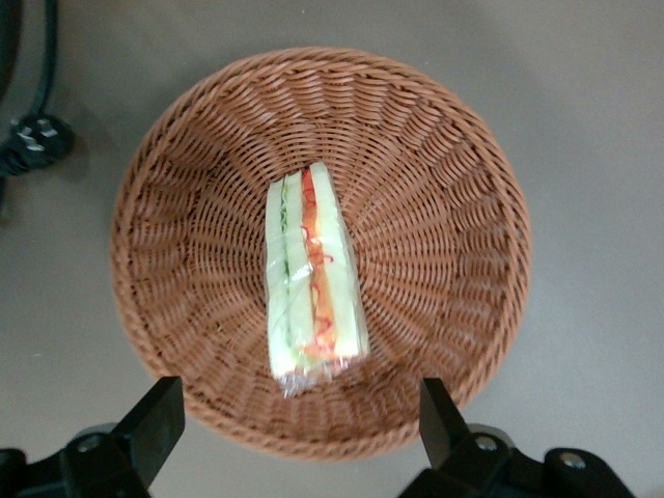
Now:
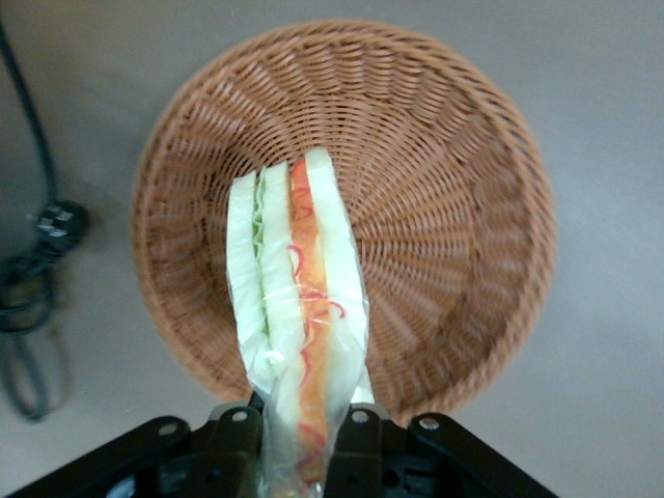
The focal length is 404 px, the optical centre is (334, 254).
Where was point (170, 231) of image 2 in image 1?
[163, 193]
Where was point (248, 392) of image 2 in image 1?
on the gripper
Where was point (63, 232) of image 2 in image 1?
[40, 148]
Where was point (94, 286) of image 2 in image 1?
[51, 215]
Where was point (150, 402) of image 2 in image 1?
[66, 353]
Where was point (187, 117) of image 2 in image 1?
[228, 92]
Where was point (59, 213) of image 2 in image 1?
[46, 128]
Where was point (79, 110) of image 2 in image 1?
[107, 33]
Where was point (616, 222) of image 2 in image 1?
[560, 326]
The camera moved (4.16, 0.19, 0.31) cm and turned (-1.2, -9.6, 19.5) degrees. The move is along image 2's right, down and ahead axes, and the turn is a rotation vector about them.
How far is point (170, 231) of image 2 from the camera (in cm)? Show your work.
Same point in image 1: (163, 193)
Lens distortion: small
With the camera's turn undone = (163, 193) rotated by (1.2, 9.6, -19.5) degrees = (226, 235)
Parallax in x = 226 - 170 = 56 px
Pixels from centre = 226 - 334 = -108 px
Depth = (focal length × move right - pixels from centre × move ahead) / parallax = (404 × 4.16 - (-108) × 0.31) / 56 = (1680.64 - (-33.48)) / 56 = 1714.12 / 56 = 30.6 cm
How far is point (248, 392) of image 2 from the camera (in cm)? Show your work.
Same point in image 1: it moves with the camera, so can't triangulate
Depth by eye ≈ 13.3 cm
